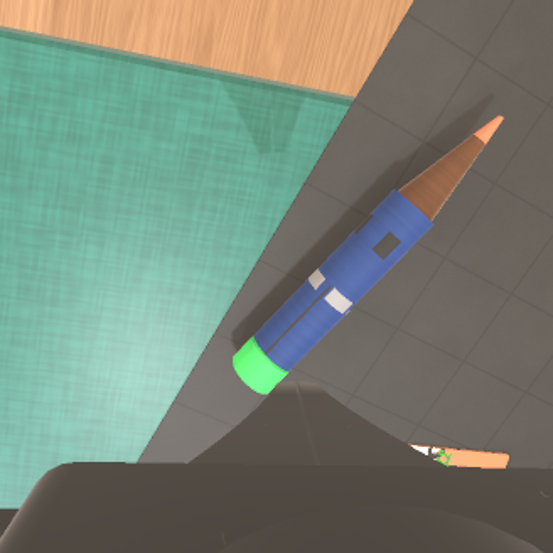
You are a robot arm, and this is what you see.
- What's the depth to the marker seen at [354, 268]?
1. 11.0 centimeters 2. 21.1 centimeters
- 2
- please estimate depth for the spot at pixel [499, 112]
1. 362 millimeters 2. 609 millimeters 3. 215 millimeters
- 3
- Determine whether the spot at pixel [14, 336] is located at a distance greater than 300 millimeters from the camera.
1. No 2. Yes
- 1
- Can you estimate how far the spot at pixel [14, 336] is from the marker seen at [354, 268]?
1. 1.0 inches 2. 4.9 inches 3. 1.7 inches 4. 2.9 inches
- 2
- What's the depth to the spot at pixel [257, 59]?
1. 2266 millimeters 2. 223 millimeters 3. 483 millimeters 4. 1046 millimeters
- 4
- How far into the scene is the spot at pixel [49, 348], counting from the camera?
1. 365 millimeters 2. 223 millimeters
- 2
